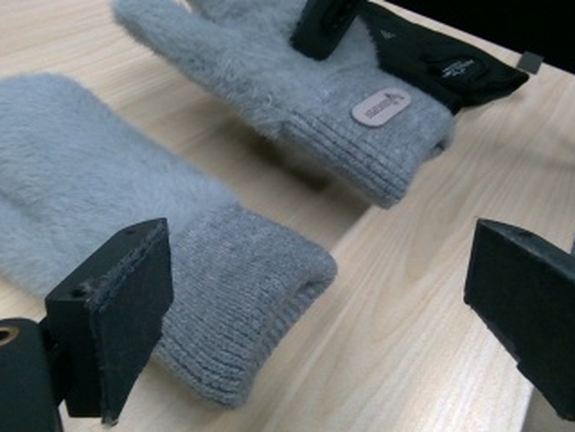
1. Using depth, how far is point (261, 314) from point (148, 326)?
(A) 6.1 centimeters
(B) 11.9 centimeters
A
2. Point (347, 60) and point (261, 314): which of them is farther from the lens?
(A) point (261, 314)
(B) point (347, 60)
B
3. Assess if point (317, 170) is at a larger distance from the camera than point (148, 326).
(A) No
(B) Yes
B
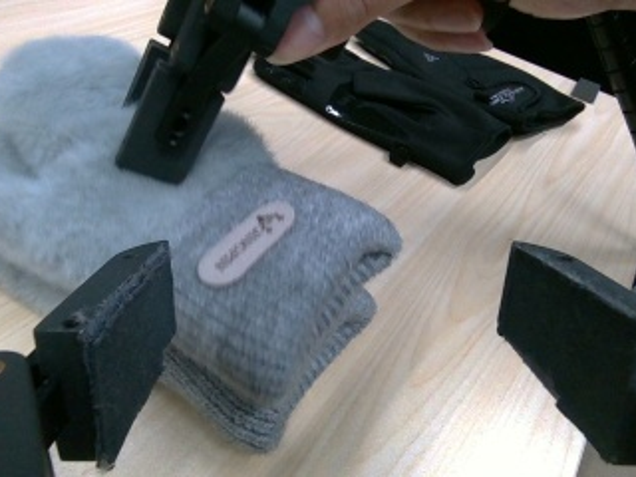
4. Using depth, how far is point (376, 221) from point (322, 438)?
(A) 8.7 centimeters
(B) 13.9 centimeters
A
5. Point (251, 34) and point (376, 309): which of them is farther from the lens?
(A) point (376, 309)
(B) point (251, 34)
A
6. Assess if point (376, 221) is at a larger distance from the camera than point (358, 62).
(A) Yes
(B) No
B
